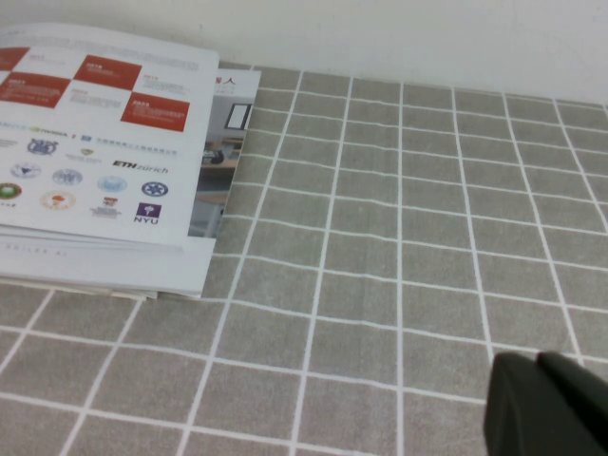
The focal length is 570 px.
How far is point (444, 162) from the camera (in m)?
0.489
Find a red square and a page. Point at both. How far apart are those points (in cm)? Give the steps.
Red square: at (98, 70), depth ≈ 49.4 cm
Page: at (104, 109), depth ≈ 45.2 cm
Gap across the image ≈ 4.7 cm
Depth gap = 49.4 - 45.2 = 4.2 cm
Total distance = sqrt(gap across the image^2 + depth gap^2) = sqrt(4.7^2 + 4.2^2) = 6.3 cm
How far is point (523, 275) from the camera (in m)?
0.395
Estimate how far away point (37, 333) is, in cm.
30.7
